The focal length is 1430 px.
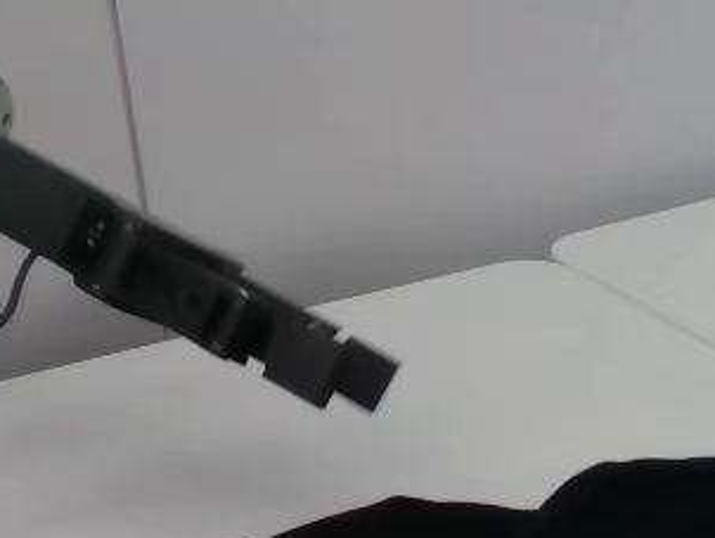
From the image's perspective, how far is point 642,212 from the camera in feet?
2.936

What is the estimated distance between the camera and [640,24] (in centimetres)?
85.2

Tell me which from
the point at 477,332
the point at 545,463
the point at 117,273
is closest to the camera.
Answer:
the point at 117,273

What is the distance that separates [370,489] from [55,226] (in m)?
0.206

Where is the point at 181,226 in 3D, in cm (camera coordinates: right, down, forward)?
(-10.0, -2.4, 80.8)

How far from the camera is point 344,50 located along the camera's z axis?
0.801 meters

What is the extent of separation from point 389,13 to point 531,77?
0.319 feet

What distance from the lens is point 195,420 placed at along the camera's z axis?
0.665 m

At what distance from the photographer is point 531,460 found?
1.974ft

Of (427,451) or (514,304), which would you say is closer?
(427,451)

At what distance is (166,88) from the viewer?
2.551 ft

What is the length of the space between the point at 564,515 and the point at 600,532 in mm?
18

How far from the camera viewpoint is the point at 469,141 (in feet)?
2.769

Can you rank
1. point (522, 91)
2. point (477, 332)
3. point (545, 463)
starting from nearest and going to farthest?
point (545, 463) → point (477, 332) → point (522, 91)

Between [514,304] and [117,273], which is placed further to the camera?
[514,304]

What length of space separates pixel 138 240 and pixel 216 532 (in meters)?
0.172

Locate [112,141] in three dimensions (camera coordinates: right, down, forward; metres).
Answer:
(-0.134, -0.070, 0.778)

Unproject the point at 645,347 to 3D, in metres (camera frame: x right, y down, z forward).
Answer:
(0.133, 0.036, 0.692)

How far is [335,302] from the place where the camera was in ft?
2.788

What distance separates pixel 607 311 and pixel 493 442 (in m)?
0.143

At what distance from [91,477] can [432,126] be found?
31.7cm

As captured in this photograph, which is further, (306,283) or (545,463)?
(306,283)

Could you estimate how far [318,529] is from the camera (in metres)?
0.561
